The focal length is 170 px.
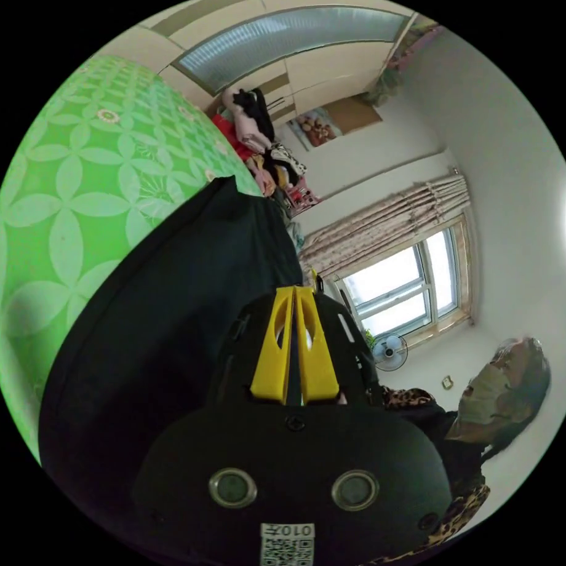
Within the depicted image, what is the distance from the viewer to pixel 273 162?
1324mm

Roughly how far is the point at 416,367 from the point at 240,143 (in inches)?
137.45

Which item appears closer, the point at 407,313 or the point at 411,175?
the point at 411,175

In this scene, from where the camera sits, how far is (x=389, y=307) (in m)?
2.255

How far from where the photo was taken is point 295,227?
68.06 inches

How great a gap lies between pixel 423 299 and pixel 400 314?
45.4 cm

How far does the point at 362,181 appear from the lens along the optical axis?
1.629 meters

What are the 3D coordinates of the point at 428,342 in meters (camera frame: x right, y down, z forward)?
(2.475, 0.993, 2.198)

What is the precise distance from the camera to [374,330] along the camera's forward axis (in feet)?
8.231

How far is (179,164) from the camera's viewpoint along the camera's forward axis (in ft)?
0.643

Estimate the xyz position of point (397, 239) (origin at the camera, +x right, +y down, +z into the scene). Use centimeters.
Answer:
(123.5, -49.1, 160.7)

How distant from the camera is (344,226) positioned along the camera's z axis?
1636 millimetres

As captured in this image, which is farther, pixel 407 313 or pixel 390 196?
pixel 407 313

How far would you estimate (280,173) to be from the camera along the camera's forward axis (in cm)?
137.8

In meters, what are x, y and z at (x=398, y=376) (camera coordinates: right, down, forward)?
(1.834, 1.457, 2.118)

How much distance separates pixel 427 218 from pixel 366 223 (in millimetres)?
780

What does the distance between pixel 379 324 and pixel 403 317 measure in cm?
43.8

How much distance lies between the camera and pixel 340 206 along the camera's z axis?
1715mm

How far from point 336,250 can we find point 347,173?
0.910 meters

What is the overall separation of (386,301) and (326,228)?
1.457 metres
